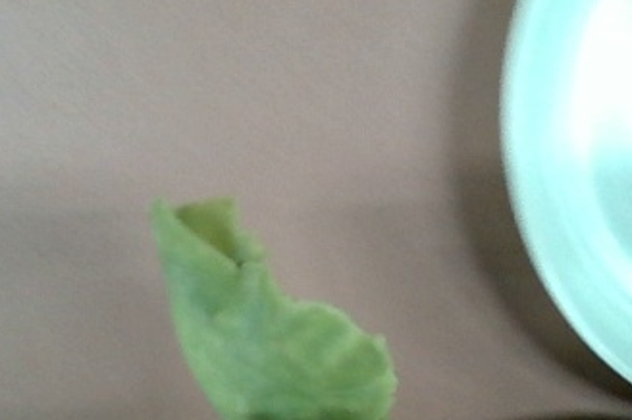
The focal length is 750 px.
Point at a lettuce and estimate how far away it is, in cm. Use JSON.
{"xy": [276, 359], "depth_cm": 14.9}
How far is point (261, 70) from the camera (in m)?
0.222
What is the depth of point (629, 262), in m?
0.231
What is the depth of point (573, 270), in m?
0.220
